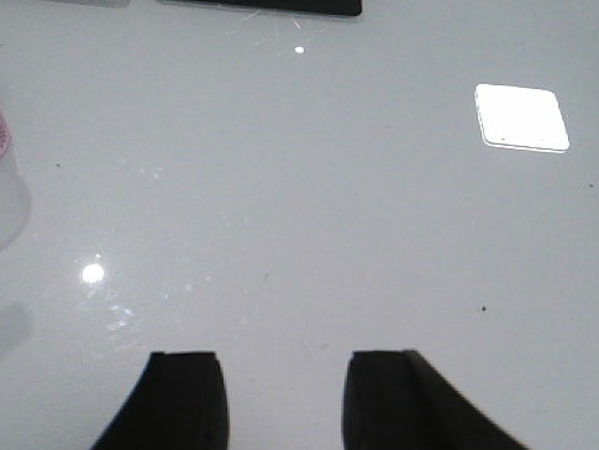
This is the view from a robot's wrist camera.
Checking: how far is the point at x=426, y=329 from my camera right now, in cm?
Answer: approx. 40.4 cm
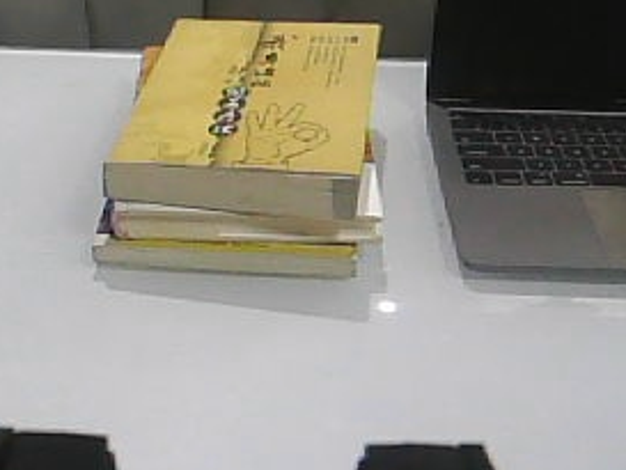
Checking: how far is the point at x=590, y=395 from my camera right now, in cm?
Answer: approx. 57.8 cm
